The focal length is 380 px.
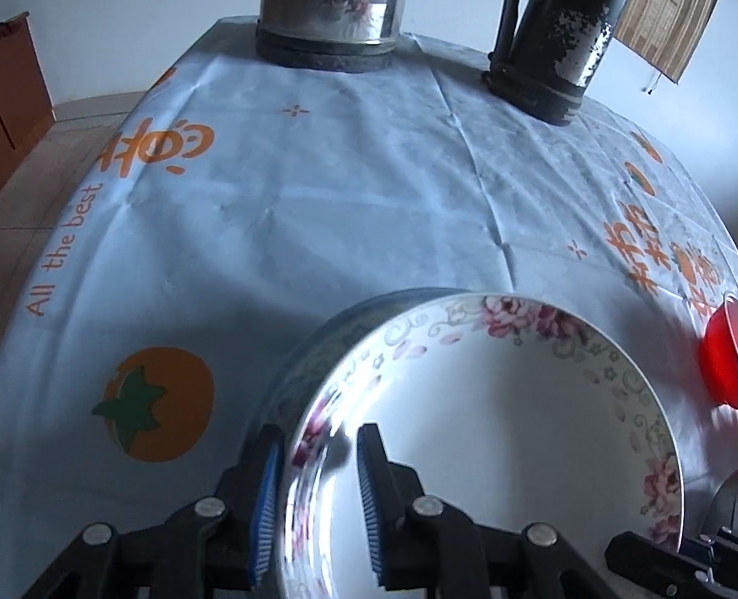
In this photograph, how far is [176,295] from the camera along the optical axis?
0.554ft

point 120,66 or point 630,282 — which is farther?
point 120,66

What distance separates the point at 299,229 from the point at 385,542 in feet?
0.565

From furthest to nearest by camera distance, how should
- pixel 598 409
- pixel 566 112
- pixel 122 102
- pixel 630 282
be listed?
1. pixel 122 102
2. pixel 566 112
3. pixel 630 282
4. pixel 598 409

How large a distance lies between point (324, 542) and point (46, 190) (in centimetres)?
187.6

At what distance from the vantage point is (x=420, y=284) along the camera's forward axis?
0.670 feet

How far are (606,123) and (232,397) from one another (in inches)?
26.74

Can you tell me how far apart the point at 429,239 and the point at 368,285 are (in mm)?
56

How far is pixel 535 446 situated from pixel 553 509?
0.033 m

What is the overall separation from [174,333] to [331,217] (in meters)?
0.110

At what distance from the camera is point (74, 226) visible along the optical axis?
177 mm

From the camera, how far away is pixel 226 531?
2.55 inches

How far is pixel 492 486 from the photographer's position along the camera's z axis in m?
0.144

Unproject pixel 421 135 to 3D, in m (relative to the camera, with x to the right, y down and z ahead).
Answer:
(0.047, -0.138, 0.293)

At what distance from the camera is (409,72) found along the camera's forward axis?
1.228 ft

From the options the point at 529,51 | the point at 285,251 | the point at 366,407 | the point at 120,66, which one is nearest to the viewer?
the point at 366,407

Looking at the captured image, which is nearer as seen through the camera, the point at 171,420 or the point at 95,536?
the point at 95,536

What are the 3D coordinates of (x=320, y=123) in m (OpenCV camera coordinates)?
(-0.034, -0.140, 0.273)

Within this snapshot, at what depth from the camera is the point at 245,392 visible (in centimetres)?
15.1

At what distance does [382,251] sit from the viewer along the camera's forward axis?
0.691ft

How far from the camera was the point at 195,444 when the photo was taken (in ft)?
0.441

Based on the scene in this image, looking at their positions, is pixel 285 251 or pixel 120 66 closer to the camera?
pixel 285 251

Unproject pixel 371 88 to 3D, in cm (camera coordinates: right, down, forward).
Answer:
(0.8, -20.7, 32.7)
